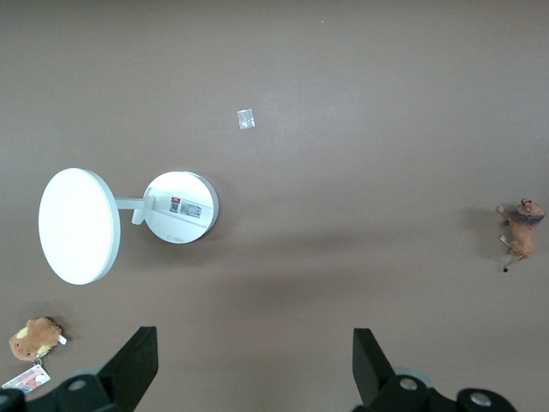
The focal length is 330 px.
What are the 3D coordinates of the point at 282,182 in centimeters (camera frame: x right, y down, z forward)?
(0.9, -4.5, 55.2)

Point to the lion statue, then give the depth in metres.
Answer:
(520,233), 0.528 metres

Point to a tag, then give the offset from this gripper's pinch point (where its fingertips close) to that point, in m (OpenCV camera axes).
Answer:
[27,378], offset (-0.450, 0.250, 0.446)

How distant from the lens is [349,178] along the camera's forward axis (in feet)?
1.795

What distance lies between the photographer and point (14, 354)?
24.23 inches

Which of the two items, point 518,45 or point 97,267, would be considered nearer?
point 97,267

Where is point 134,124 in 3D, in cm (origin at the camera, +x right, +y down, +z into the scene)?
(-23.8, -14.1, 55.1)

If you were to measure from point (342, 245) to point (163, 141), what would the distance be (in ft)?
1.138

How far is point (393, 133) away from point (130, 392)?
0.514 metres

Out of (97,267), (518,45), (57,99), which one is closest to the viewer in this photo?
(97,267)

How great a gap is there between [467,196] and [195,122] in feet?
1.521

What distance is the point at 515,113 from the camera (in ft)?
1.715

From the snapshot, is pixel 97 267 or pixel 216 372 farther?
pixel 216 372

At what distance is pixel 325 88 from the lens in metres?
0.530

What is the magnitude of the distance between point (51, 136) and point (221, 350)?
47.3 cm

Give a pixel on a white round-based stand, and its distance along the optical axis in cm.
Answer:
(180, 206), 53.5 cm

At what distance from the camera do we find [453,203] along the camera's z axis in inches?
21.47

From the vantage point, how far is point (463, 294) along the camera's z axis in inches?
22.19

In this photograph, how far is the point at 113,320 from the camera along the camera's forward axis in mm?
598

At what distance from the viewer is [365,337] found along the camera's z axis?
137mm
